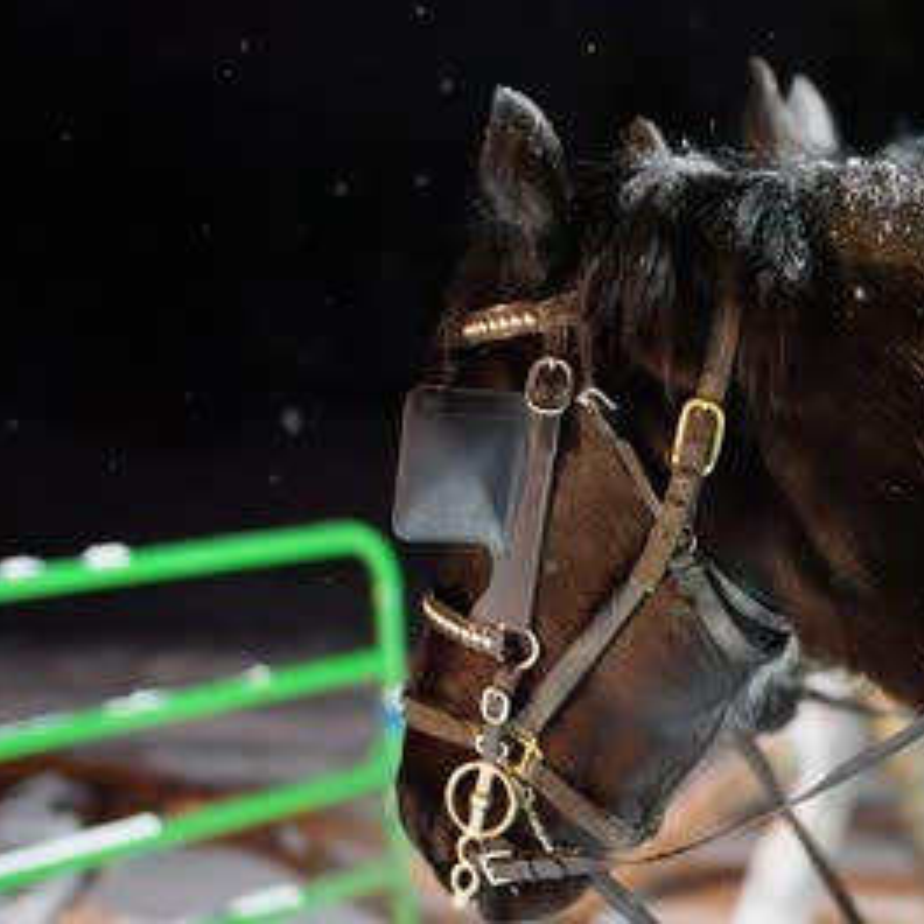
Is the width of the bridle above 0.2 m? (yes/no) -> Yes
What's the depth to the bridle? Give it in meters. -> 2.41 m
